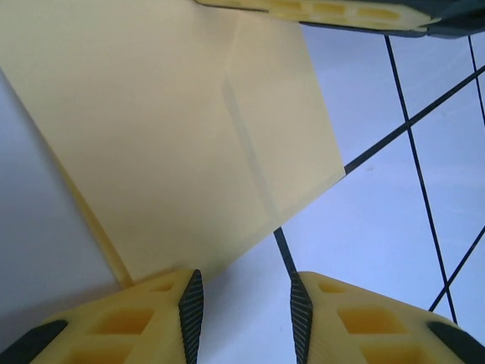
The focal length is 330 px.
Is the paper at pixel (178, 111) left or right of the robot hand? left
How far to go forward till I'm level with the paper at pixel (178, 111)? 0.9 inches
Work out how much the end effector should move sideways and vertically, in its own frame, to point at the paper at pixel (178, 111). 0.8 inches to the left, 1.7 inches up
